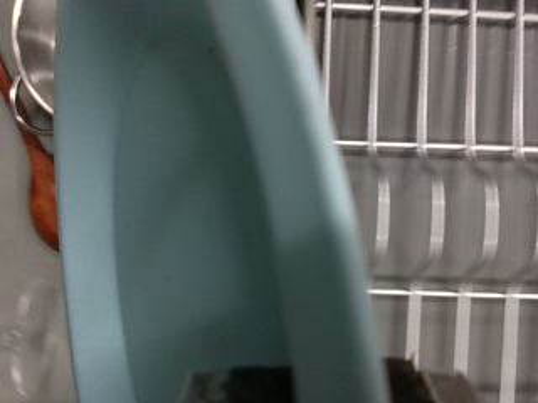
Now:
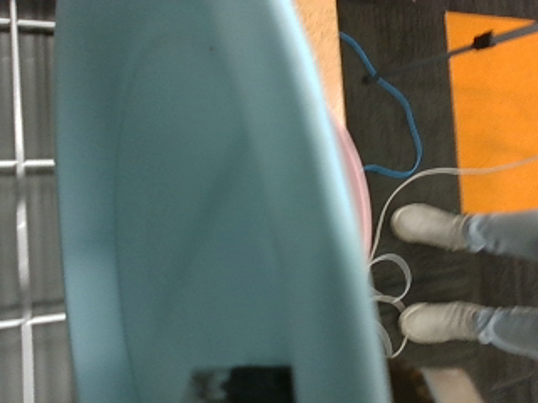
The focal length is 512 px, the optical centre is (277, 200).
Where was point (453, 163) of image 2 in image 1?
out of view
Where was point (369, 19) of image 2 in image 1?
out of view
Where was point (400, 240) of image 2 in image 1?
out of view
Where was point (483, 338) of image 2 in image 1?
out of view
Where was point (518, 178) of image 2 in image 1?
out of view
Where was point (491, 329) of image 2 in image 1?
out of view
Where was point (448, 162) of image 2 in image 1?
out of view
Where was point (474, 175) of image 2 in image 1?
out of view
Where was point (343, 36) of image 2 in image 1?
out of view
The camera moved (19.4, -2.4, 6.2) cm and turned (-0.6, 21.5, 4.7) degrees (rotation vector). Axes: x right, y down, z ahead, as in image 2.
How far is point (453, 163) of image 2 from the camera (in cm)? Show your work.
In image 1: out of view, so can't triangulate
Depth by eye ≈ 154.0 cm
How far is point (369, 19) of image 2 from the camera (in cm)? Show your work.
In image 1: out of view, so can't triangulate
Depth by eye ≈ 143.3 cm
